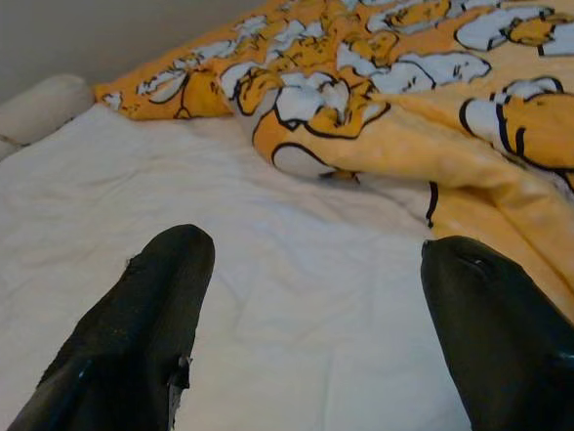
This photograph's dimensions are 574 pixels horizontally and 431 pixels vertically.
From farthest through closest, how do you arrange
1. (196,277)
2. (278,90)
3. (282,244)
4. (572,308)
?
1. (278,90)
2. (282,244)
3. (572,308)
4. (196,277)

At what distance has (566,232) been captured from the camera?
29.5cm

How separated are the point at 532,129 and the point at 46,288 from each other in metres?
0.57

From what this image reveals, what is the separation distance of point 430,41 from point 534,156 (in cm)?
36.2

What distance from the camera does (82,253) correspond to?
0.54 meters

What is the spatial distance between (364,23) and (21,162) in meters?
0.82

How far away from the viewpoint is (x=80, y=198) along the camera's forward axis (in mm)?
671

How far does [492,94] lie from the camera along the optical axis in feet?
1.42

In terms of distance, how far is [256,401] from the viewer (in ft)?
1.00

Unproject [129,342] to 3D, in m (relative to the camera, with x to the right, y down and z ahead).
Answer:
(-0.023, 0.019, 0.059)

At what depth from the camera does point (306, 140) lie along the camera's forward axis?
44.2 centimetres

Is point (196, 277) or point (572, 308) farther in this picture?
point (572, 308)

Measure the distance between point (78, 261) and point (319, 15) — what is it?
0.79 m

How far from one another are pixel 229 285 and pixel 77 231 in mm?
316

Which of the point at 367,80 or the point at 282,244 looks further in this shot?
the point at 367,80

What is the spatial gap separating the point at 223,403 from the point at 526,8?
682 millimetres

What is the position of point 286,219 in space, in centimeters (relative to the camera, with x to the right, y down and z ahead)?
(-0.1, 0.5, 45.3)

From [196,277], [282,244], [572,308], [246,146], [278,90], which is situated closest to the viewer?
[196,277]

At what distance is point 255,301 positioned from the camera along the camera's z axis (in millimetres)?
378

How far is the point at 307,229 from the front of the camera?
1.415 feet

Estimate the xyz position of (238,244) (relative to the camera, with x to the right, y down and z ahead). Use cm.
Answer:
(-5.4, 3.3, 44.7)

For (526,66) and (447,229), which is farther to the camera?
(526,66)

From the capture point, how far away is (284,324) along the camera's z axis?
34.9 cm
